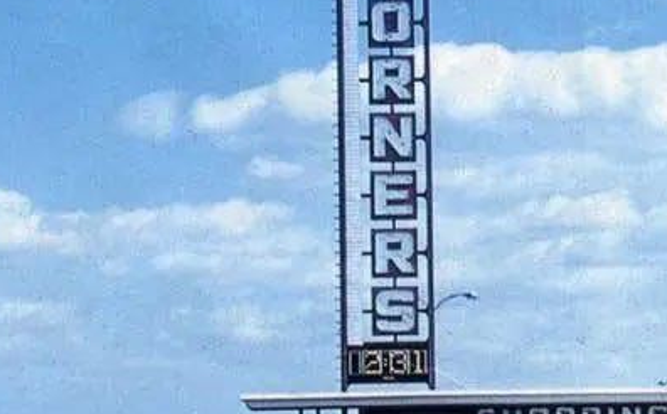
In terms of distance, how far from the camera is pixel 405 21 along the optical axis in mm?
56928

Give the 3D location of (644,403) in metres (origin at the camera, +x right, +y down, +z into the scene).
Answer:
(9.40, 5.93, 59.10)

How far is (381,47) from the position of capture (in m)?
56.5

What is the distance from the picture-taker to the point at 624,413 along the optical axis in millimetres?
58939

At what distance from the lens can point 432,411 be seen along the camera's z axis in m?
56.5

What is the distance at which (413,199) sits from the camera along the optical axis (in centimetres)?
5640

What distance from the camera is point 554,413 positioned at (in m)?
58.5

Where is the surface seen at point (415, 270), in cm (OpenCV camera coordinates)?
(236, 182, 5663)

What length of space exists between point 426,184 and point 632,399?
30.5ft

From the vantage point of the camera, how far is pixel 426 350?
5688 cm

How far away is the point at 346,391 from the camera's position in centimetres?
5646

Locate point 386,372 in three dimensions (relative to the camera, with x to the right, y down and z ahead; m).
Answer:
(1.53, 4.80, 56.65)

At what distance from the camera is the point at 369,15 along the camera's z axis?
187 ft
